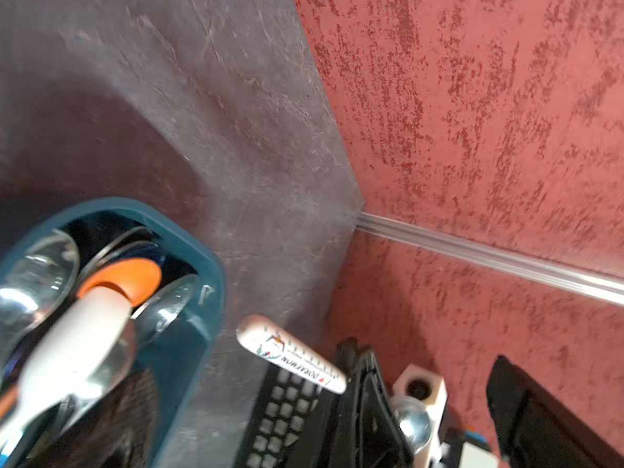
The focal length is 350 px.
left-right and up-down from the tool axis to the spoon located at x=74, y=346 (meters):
0.136 left, 0.071 down
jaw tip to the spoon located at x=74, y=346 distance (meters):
0.169
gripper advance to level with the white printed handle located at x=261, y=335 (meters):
0.046
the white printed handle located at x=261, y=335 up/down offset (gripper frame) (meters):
0.034 down
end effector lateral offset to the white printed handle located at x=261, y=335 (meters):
0.028 left
